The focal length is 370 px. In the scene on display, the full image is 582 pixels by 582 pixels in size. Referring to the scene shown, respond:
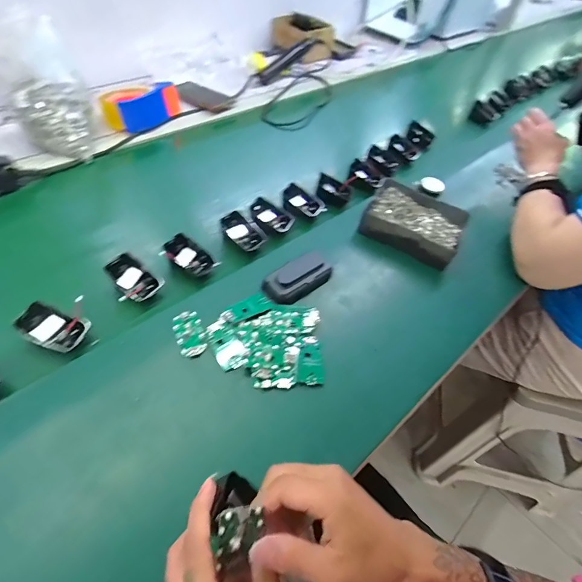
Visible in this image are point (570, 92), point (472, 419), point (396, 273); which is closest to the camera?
point (396, 273)

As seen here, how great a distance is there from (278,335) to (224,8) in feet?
4.723

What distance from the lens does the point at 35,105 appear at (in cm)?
63.8

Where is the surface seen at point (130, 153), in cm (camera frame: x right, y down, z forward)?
(-33.0, -28.2, 75.4)

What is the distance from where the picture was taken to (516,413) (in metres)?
0.783

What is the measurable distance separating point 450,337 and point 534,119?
0.460m

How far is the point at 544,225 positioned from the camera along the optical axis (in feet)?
1.886

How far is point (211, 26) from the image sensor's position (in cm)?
137.7

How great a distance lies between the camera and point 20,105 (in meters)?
0.616

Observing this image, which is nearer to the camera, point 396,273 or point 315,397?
point 315,397

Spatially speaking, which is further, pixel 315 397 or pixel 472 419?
pixel 472 419

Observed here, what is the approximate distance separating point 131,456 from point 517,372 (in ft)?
2.333

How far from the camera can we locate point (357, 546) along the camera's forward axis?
261mm

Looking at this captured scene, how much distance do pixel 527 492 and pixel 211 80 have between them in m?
1.372

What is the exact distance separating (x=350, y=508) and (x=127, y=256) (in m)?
0.401

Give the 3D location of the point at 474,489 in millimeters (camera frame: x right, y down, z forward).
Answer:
(534, 576, 1067)

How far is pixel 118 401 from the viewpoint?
0.392 metres

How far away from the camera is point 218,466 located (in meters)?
0.393

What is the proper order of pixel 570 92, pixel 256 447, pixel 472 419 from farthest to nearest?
pixel 472 419 > pixel 570 92 > pixel 256 447

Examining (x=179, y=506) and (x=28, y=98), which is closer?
(x=179, y=506)

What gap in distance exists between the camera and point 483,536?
1.041 metres

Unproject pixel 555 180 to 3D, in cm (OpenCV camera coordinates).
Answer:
(43.7, -18.3, 60.6)

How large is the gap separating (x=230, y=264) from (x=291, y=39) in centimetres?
90.4
